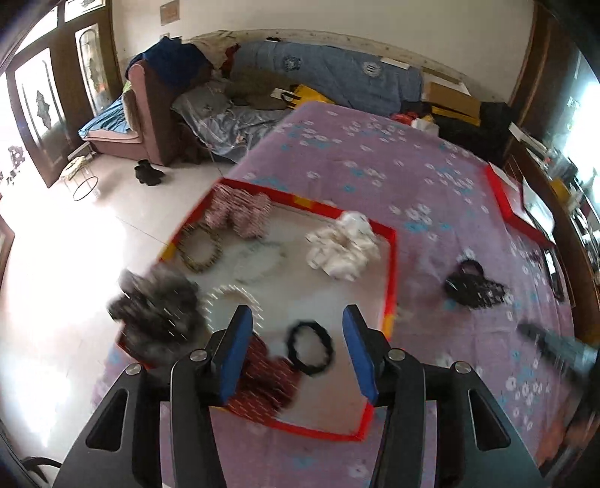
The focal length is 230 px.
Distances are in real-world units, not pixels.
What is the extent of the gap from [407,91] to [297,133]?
1264mm

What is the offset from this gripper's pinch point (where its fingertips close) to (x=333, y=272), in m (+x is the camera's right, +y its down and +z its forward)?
(0.038, -0.011, 0.118)

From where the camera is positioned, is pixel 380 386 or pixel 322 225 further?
pixel 322 225

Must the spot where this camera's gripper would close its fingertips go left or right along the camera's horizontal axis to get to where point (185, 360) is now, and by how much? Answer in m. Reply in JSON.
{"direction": "left", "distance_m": 0.041}

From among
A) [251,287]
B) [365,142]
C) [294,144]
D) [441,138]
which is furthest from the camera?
[441,138]

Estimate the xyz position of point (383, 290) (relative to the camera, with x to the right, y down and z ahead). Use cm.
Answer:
(10.5, 4.9, 27.1)

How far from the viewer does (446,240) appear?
33.6 cm

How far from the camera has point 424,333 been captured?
0.247 m

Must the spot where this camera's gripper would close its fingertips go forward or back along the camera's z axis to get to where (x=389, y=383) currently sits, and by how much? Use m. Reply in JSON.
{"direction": "back", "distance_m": 0.066}

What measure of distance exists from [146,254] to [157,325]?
124.5 cm

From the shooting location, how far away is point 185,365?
0.221 feet

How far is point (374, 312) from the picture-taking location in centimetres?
25.4

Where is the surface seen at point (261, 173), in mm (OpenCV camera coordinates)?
(-64, -133, 379)

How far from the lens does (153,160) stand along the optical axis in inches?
60.14

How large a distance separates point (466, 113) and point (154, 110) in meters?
1.988

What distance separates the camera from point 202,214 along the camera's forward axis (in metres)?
0.293

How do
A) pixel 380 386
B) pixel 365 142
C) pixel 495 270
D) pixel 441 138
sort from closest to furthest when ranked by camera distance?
pixel 380 386
pixel 495 270
pixel 365 142
pixel 441 138

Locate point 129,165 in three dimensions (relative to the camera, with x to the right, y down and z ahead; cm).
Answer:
(-159.3, -80.3, 163.5)

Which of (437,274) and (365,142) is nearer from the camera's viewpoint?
(437,274)

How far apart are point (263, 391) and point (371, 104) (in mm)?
1647

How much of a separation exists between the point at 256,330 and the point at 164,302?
0.099 metres

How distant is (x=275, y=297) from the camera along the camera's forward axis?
25.3 cm

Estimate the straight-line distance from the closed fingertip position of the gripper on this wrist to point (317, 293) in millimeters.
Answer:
133

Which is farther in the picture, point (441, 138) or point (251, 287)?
point (441, 138)

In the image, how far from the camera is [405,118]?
3.508ft

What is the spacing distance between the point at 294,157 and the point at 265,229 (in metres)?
0.208

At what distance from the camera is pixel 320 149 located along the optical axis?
44.5 centimetres
